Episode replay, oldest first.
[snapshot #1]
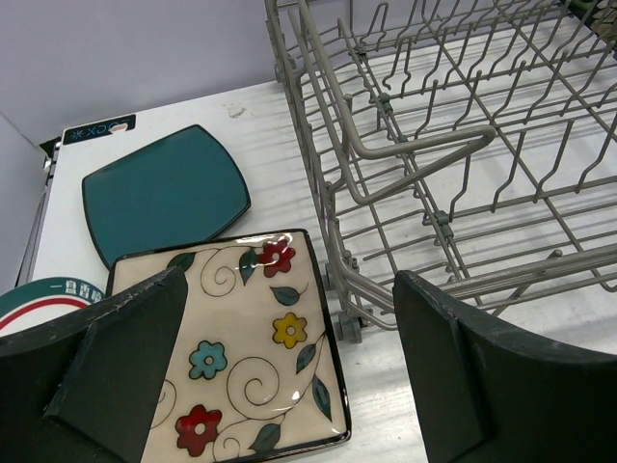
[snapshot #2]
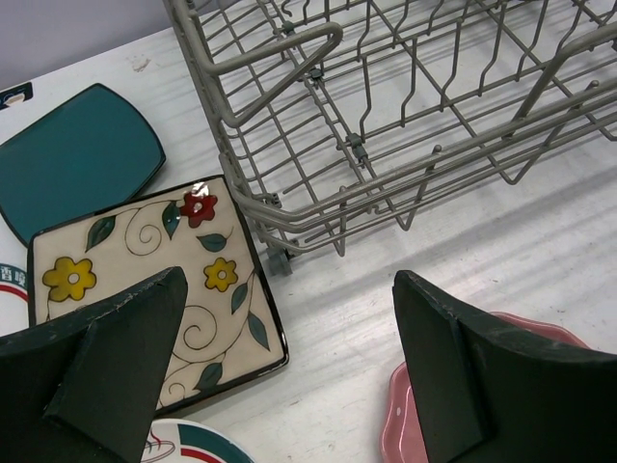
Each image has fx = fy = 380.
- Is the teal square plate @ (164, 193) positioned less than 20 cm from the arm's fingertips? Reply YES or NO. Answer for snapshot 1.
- NO
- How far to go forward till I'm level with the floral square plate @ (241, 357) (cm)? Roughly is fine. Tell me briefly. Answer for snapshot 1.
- The floral square plate @ (241, 357): 5 cm.
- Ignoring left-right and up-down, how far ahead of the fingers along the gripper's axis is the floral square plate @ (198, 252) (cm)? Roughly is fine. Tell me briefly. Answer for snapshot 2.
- Roughly 14 cm ahead of the tips.
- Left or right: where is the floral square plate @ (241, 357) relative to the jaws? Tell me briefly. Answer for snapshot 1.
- Going by the photo, left.
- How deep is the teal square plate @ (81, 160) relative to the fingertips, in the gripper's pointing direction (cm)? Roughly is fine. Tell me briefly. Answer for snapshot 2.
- That'd be 26 cm.
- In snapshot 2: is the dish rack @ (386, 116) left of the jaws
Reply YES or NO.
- NO
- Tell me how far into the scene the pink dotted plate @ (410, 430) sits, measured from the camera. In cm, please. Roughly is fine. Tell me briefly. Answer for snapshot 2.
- Close to 29 cm.
